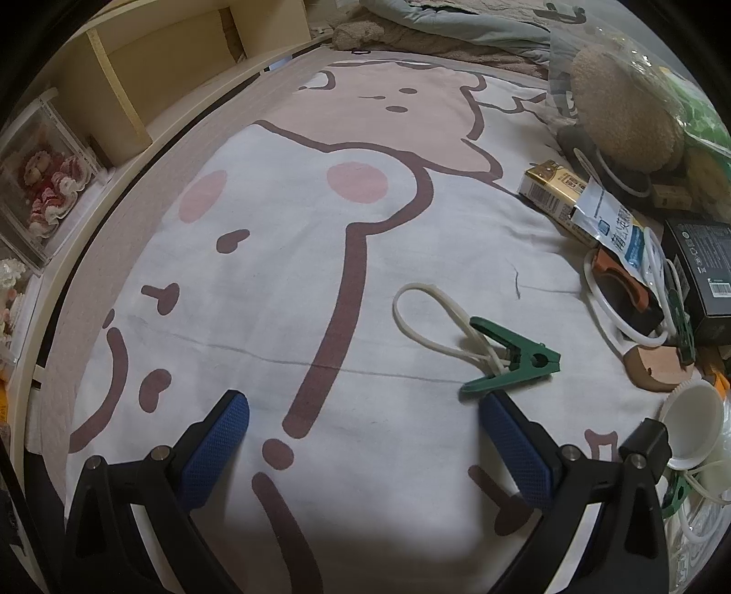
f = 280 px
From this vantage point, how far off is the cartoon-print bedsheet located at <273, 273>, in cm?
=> 14.0
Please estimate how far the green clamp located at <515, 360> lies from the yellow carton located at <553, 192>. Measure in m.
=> 0.132
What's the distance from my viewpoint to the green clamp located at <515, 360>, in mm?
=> 110
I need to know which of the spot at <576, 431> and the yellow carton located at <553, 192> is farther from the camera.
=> yellow carton located at <553, 192>
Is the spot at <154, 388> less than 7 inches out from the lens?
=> yes
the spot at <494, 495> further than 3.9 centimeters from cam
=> yes
